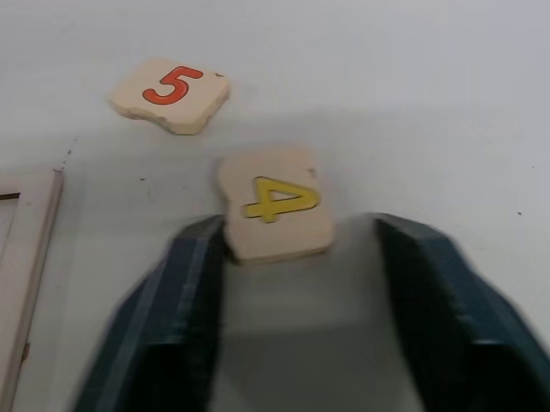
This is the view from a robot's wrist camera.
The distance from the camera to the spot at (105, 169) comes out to 113 millimeters.
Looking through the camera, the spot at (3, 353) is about 82 millimeters away.
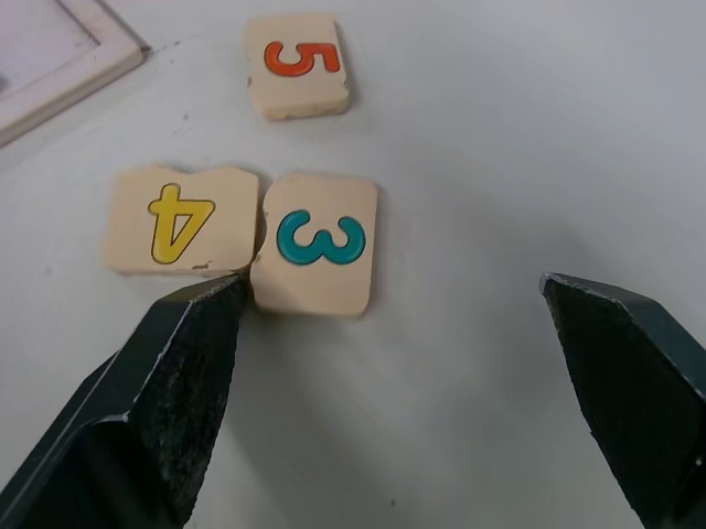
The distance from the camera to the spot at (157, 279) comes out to 102 millimeters.
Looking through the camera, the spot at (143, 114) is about 118 millimeters away.
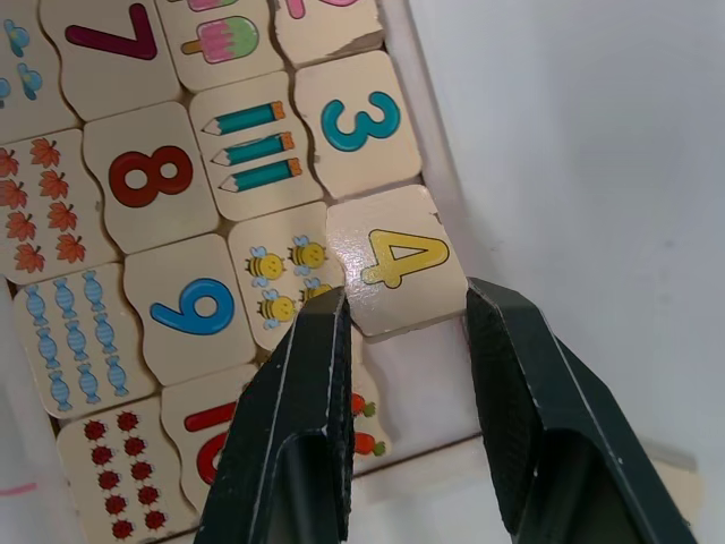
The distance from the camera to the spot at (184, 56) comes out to 116 millimeters.
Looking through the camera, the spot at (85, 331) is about 116 millimeters away.
